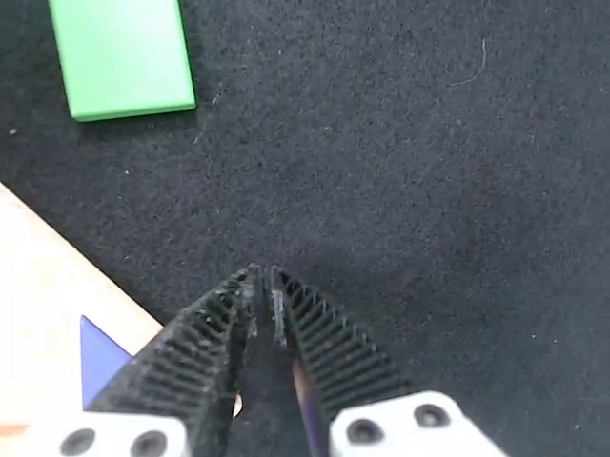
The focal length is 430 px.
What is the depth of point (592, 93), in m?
0.18
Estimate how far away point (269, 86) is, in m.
0.15
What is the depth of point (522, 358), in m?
0.18
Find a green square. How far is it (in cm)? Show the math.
Pixel: (122, 57)
Opposite edges: (59, 62), (186, 48)
Size in pixels = √((186 − 59)² + (62 − 48)²) = 128 px
Real size ≈ 3.6 cm
Distance = focal length × real size ÷ size in pixels = 430 × 3.6 ÷ 128 = 12.1 cm
